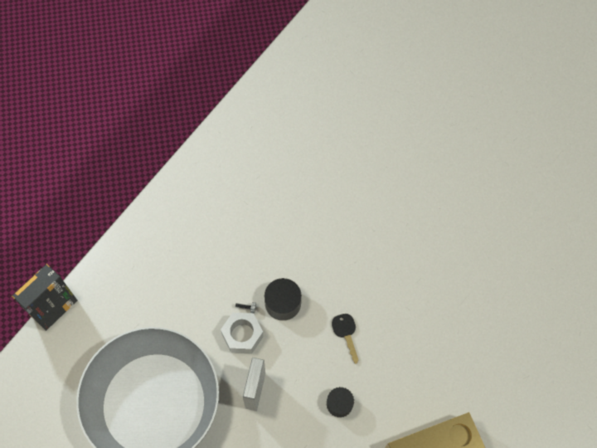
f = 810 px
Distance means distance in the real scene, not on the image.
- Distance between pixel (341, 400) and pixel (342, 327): 3.3 inches
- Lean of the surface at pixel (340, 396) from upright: 90°
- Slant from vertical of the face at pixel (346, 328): 90°
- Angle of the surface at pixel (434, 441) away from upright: 90°
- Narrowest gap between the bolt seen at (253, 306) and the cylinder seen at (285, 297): 0.4 inches
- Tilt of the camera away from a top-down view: 24°
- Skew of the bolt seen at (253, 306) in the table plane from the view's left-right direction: 9°
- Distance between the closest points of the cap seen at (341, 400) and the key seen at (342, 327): 1.2 inches
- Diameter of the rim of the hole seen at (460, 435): 0.9 inches
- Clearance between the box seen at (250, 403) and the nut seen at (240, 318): 0.7 inches
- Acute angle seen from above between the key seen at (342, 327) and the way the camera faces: 18°
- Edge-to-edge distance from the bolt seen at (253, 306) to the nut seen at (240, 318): 0.2 inches
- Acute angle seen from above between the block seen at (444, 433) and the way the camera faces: 68°
